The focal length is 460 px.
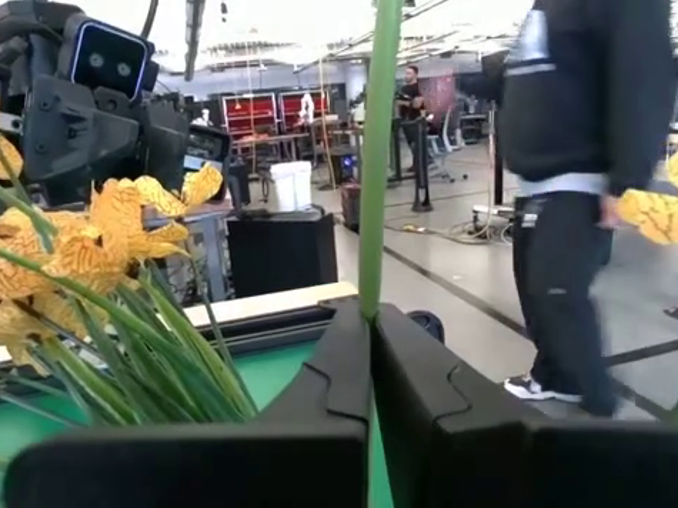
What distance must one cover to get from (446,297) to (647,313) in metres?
0.990

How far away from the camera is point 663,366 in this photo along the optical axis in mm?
1910

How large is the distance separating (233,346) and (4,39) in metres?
0.369

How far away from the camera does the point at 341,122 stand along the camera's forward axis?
16.341 feet

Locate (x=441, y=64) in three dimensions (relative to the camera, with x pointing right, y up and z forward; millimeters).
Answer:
(1038, 1924, 4700)

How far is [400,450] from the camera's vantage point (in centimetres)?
7.6

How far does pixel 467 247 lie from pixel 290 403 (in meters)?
3.698

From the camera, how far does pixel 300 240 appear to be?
258.1 centimetres

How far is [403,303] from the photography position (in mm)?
2683

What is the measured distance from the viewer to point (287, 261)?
8.638 ft

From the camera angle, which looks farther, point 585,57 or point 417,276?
point 417,276

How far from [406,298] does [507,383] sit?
3.268 feet

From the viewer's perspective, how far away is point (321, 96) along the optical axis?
16.004 ft

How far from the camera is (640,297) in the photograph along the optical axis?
8.336ft

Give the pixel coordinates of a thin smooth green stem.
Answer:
[380, 154]

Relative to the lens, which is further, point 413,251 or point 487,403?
point 413,251

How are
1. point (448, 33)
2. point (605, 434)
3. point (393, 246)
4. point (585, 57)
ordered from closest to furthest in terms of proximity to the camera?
point (605, 434) < point (585, 57) < point (393, 246) < point (448, 33)

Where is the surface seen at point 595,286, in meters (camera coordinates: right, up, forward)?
(1.490, -0.186, 2.737)
